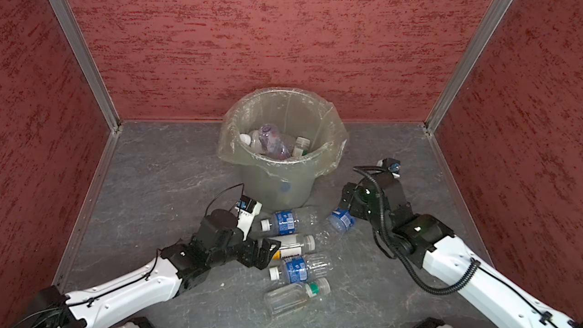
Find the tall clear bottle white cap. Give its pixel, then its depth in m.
(271, 141), 0.913 m
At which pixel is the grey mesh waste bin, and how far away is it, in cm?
(285, 138), 100.0 cm
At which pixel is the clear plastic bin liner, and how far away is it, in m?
(281, 128), 1.016 m
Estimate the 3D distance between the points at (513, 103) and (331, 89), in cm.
50.9
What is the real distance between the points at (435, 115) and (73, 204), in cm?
127.8
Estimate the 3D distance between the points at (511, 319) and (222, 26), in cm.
90.9
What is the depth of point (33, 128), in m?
0.831
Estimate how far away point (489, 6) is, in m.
0.919
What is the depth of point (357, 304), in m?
0.840
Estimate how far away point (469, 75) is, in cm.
106.1
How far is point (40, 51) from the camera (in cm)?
85.8
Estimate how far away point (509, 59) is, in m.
0.889
